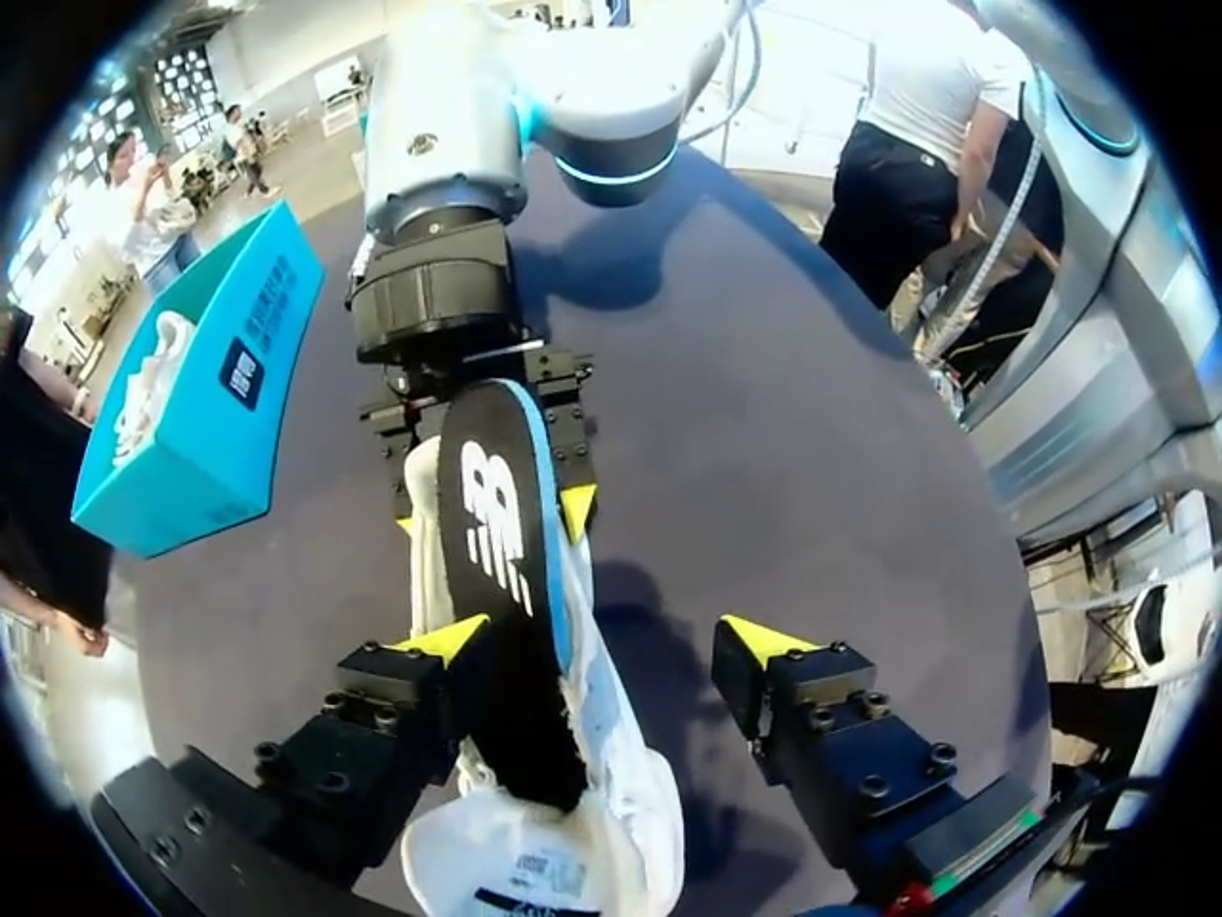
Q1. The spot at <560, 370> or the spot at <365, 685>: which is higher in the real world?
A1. The spot at <365, 685>.

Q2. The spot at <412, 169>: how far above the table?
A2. Roughly 18.8 cm.

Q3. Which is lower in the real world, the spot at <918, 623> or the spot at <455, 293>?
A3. The spot at <918, 623>.

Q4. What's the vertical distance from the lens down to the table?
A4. Roughly 24.9 cm.

